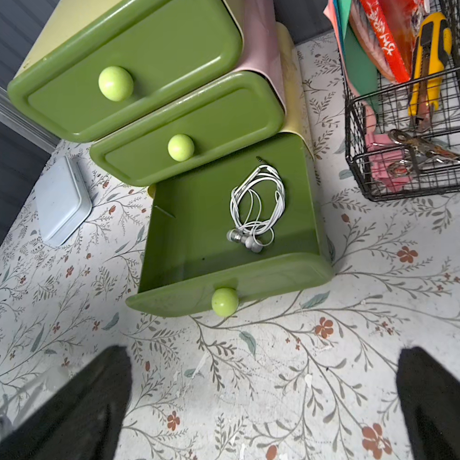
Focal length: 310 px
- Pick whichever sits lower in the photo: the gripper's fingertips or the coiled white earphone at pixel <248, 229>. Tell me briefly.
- In the photo, the gripper's fingertips appear lower than the coiled white earphone at pixel <248, 229>.
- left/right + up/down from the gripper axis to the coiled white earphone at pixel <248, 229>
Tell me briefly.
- Go 23 millimetres to the left and 100 millimetres down.
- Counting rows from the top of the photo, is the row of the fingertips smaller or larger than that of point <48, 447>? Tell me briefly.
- The row number is smaller for the fingertips.
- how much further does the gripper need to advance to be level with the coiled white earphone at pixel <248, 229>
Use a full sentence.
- The axial distance from the jaws to the coiled white earphone at pixel <248, 229> is 217 millimetres.
